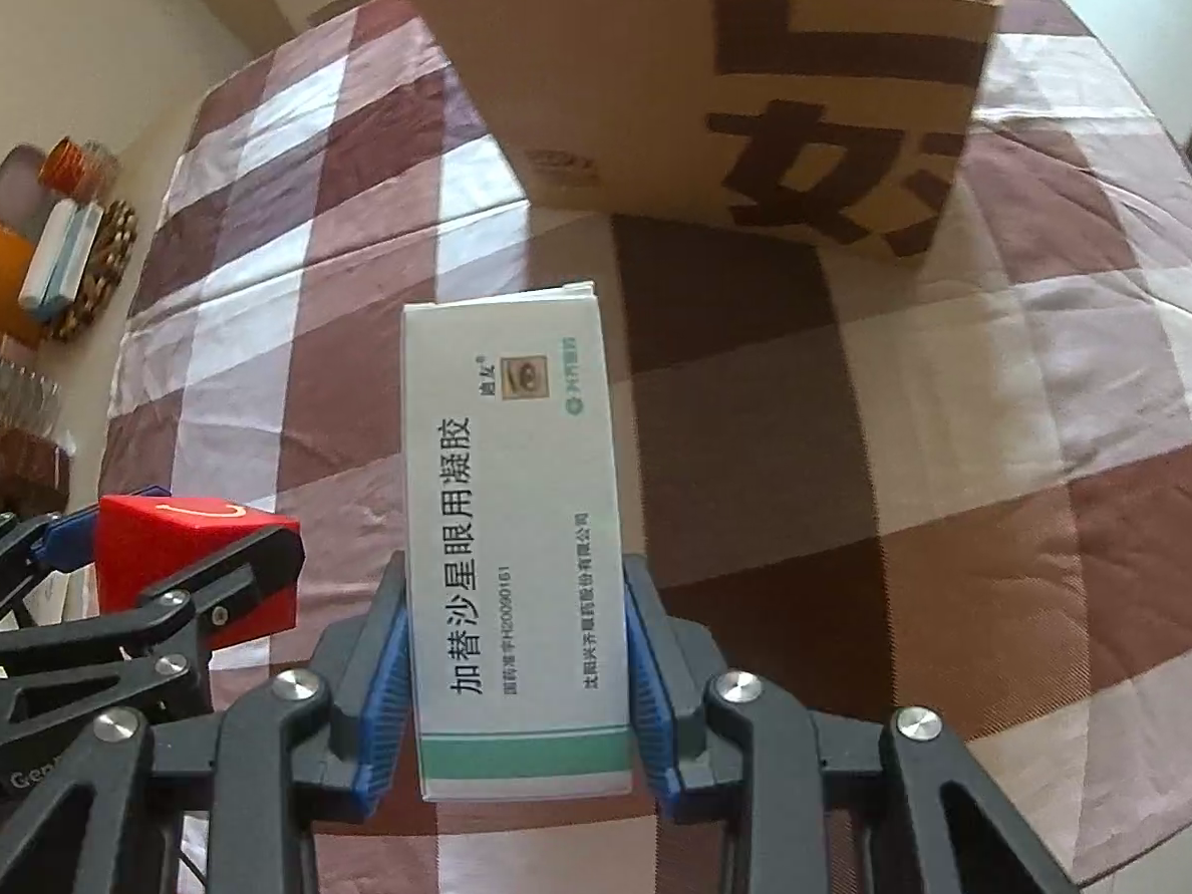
**Compared to the white medicine carton at (518, 628), which way vertically is the brown cardboard box at (735, 30) in the image, down or up?**
Up

**As the image shows it, is the brown cardboard box at (735, 30) left or right of the white medicine carton at (518, 628)?**
Right

**Which way, closer to the camera or farther from it, must the white medicine carton at (518, 628) be carried to arrive at the brown cardboard box at (735, 30)?**
Farther

